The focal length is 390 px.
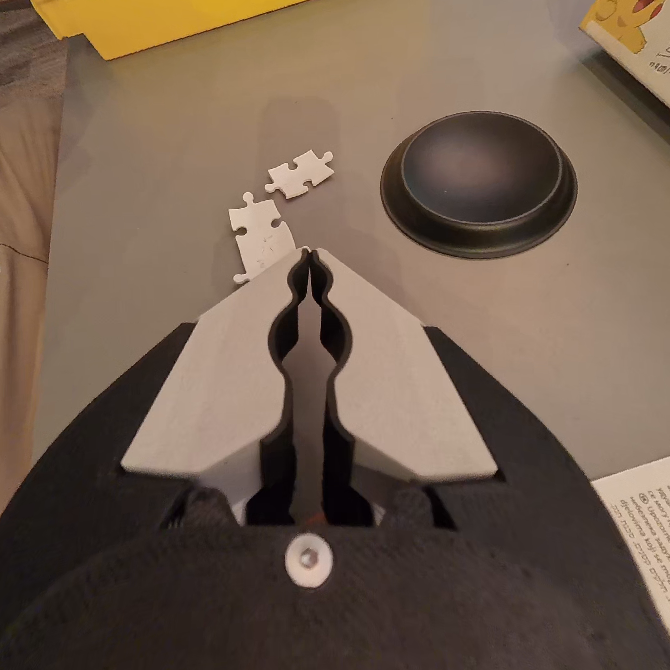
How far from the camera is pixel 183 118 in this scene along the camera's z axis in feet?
0.80

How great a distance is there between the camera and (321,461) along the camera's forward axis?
0.16m

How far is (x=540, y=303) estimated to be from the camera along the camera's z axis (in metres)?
0.17

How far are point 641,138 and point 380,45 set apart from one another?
0.16 meters

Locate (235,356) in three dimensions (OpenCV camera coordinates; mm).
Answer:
(-22, 4, 86)

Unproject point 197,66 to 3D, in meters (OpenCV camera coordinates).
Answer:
(-0.102, -0.199, 0.263)

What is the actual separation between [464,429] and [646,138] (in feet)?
0.68

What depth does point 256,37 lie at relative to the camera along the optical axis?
26.6cm

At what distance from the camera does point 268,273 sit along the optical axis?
113 mm

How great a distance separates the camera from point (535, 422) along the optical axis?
78mm

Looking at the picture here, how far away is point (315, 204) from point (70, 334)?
14.3 centimetres

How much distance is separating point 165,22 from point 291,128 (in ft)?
0.49

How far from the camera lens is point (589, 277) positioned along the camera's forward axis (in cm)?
17.1

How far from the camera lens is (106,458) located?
0.07 metres

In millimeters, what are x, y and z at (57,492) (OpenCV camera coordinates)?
(-43, 24, 61)

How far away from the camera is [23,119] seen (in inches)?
11.74

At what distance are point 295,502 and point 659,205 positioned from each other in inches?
7.86

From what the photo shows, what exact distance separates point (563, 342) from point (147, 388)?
15.4 centimetres
